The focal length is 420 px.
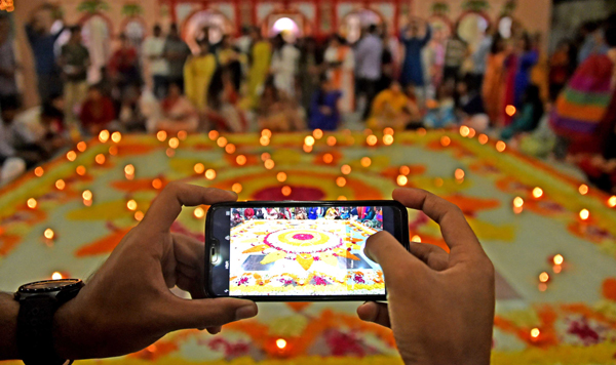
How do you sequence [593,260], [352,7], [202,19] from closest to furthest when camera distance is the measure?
[593,260] < [352,7] < [202,19]

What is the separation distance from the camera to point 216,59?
6.71 metres

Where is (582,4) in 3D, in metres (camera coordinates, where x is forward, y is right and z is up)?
(7.29, 4.74, 3.07)

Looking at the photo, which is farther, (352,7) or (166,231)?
(352,7)

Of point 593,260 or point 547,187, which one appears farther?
point 547,187

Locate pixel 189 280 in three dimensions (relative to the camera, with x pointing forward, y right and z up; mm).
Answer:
(1087, -305, -252)

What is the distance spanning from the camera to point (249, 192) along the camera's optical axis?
317 cm

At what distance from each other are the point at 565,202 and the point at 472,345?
9.30ft

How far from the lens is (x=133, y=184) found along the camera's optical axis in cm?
346

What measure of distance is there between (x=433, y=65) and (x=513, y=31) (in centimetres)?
162

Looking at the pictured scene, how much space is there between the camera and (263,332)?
5.59ft

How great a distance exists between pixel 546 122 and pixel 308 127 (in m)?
3.02

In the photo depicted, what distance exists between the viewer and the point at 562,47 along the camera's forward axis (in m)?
5.96

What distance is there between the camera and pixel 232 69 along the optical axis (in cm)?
691

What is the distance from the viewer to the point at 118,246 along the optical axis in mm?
849

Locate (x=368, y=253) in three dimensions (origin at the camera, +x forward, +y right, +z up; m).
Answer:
(0.82, 0.12, -0.14)

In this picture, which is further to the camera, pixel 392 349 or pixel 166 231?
pixel 392 349

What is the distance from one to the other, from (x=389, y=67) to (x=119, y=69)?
15.0 feet

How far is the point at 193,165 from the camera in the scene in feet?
12.8

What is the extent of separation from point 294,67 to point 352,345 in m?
6.10

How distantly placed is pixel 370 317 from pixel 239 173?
9.28 ft

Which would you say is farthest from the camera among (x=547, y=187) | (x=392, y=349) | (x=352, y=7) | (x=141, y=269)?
(x=352, y=7)

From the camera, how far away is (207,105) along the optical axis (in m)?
6.63
